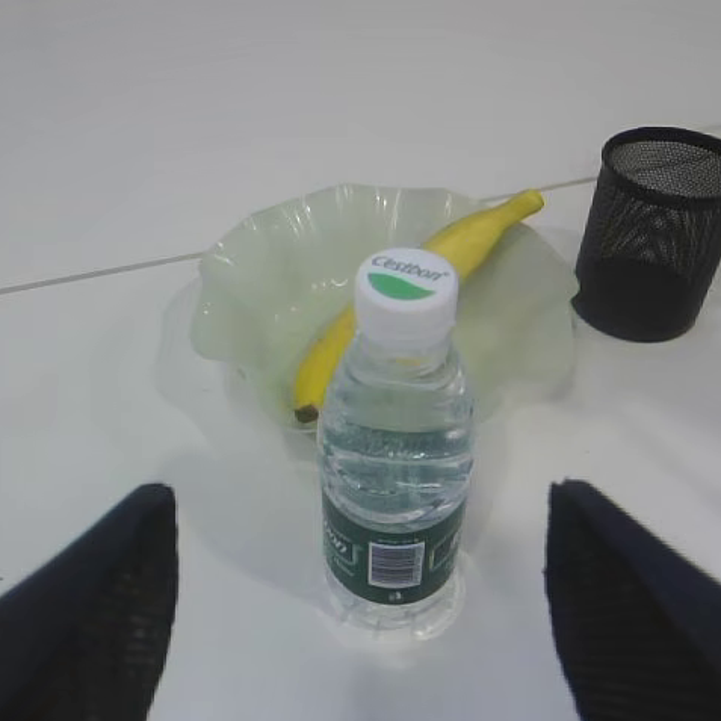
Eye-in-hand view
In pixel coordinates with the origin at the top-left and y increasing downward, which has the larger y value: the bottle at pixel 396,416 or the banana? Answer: The bottle.
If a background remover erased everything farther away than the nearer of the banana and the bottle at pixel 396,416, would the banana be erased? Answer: Yes.
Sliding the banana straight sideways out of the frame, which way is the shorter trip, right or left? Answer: Right.
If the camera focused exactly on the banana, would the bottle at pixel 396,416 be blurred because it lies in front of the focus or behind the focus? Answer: In front of the focus.
